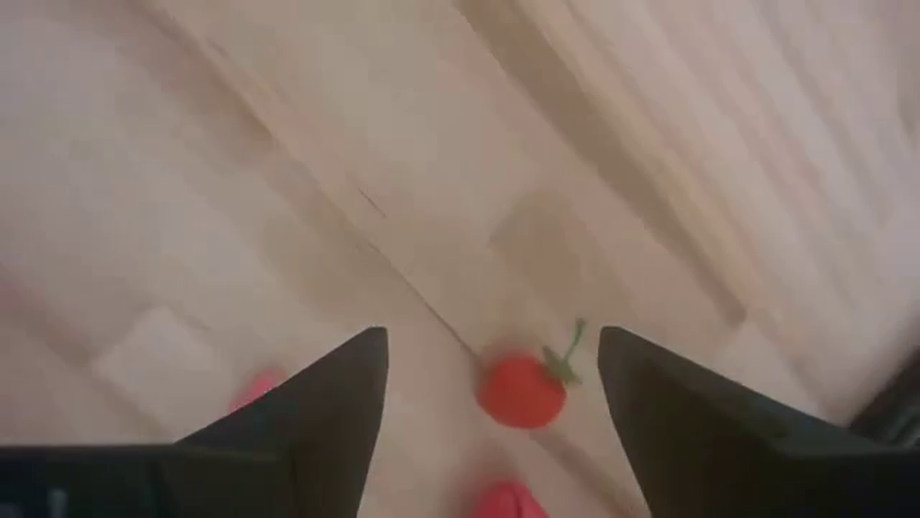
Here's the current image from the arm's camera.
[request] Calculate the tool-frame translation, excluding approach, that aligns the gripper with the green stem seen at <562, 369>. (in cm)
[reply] right 4.9 centimeters and down 9.3 centimeters
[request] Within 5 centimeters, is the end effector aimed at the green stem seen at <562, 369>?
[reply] no
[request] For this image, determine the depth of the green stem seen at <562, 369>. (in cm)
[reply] 26.1 centimeters
